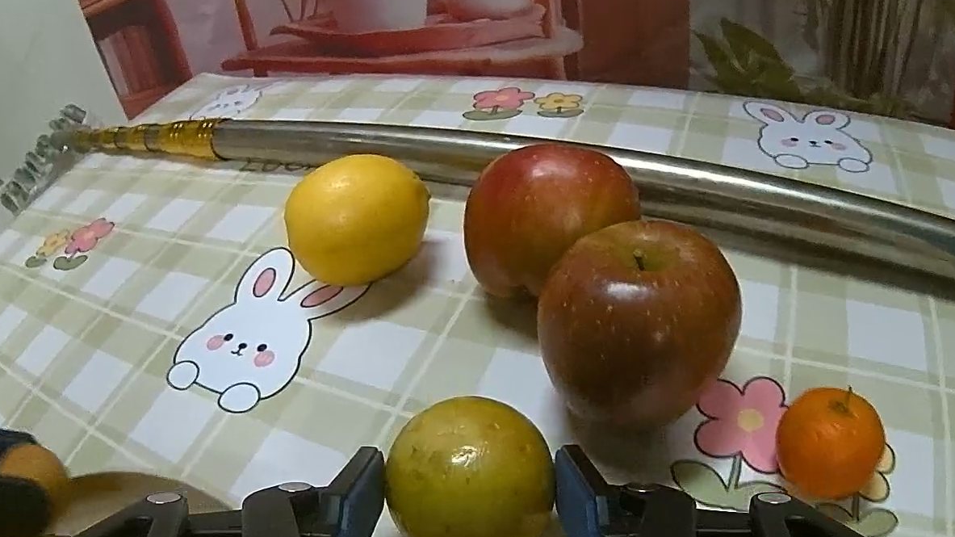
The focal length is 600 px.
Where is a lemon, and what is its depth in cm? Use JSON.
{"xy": [356, 216], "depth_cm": 23.6}
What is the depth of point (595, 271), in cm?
17.2
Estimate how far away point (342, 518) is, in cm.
10.6
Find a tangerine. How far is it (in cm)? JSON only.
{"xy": [831, 438], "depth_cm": 14.8}
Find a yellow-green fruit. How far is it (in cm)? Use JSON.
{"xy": [467, 470], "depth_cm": 13.0}
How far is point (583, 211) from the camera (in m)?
0.20
